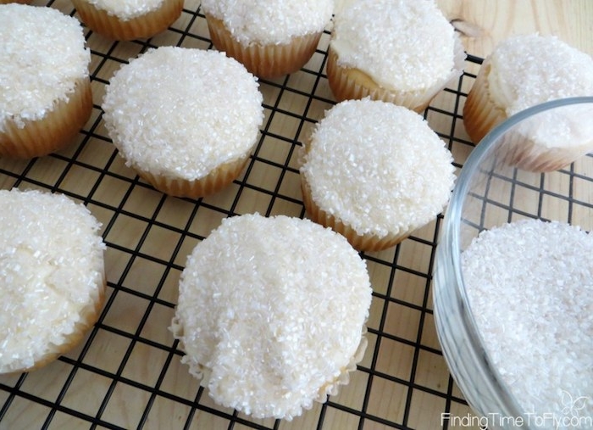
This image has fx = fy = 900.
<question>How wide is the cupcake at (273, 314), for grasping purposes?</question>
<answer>Approx. 7.1 cm.</answer>
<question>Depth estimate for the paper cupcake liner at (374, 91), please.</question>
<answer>Approx. 41.3 cm.</answer>
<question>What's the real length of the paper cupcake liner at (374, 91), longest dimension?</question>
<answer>Approx. 6.1 cm.</answer>
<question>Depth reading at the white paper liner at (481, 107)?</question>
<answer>Approx. 42.0 cm.</answer>
